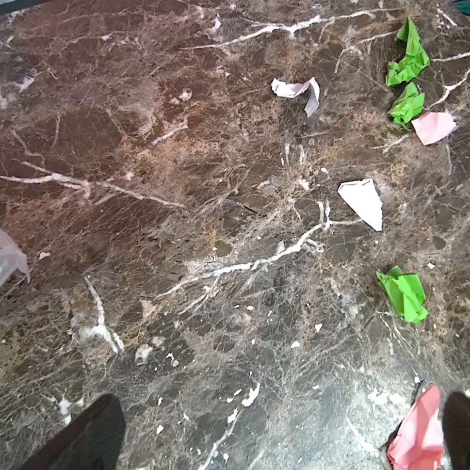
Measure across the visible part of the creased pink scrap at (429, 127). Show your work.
True size ≈ 5.1 cm
Opposite edges: (416, 134), (452, 116)
Apparent size = √((452 − 416)² + (134 − 116)²) = 40 px
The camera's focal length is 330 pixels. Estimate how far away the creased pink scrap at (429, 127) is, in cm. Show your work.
Depth = focal length × true size ÷ apparent size = 330 × 5.1 ÷ 40 = 42.1 cm
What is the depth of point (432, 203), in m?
0.395
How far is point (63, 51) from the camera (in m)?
0.357
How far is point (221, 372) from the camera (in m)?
0.295
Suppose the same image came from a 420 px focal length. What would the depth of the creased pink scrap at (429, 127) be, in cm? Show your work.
Depth = focal length × true size ÷ apparent size = 420 × 5.1 ÷ 40 = 53.5 cm
